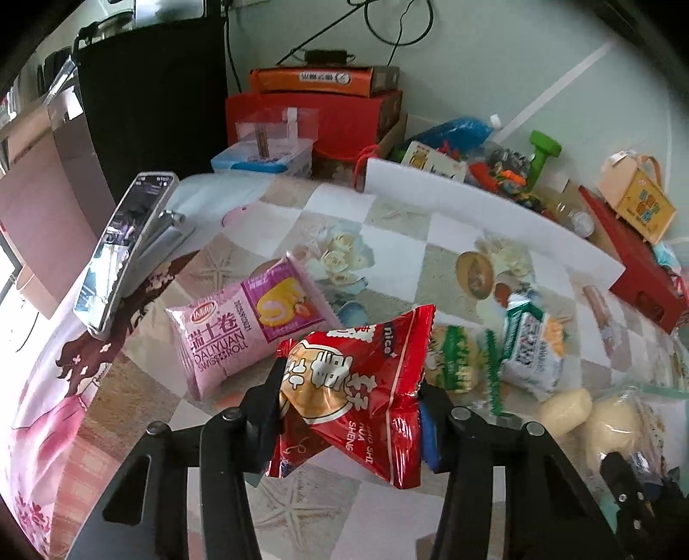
Input: Camera-wise, the surface at 454,460 or the red snack packet near 357,387, which is closer?
Output: the surface at 454,460
Input: Camera-wise, the surface at 303,509 or the surface at 236,259, which is closer?
Output: the surface at 303,509
Input: Camera-wise, the surface at 166,385 or the surface at 153,239, which is closer?
Output: the surface at 166,385
Input: Camera-wise, the surface at 546,169 or the surface at 389,224, which is closer?
Output: the surface at 389,224
Input: What is the Euclidean distance between the red snack packet near 357,387 and the surface at 454,460?
Output: They're about 4.2 centimetres apart.
